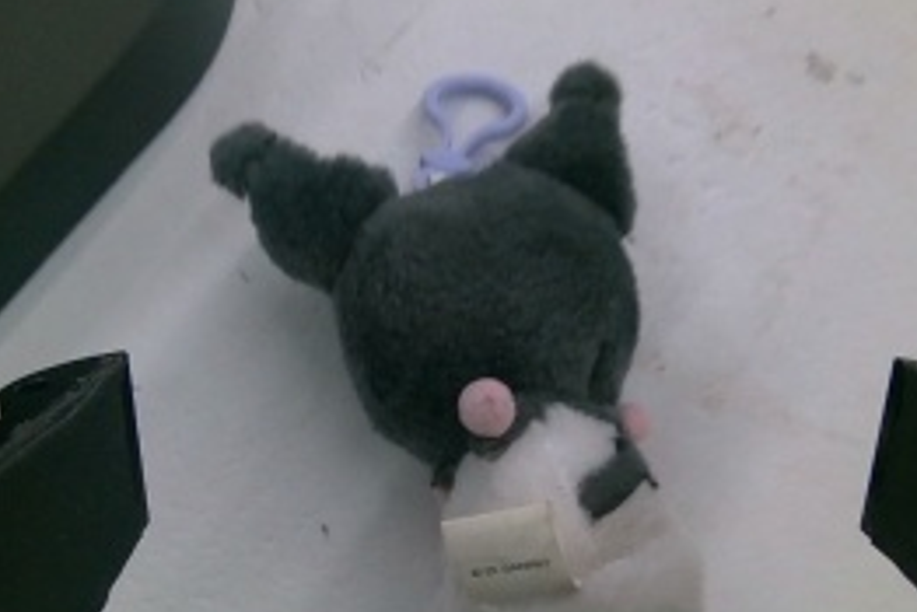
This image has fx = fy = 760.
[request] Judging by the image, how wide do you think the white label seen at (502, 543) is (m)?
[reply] 0.017
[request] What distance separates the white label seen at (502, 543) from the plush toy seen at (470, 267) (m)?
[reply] 0.049
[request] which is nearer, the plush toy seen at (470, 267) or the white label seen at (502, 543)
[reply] white label
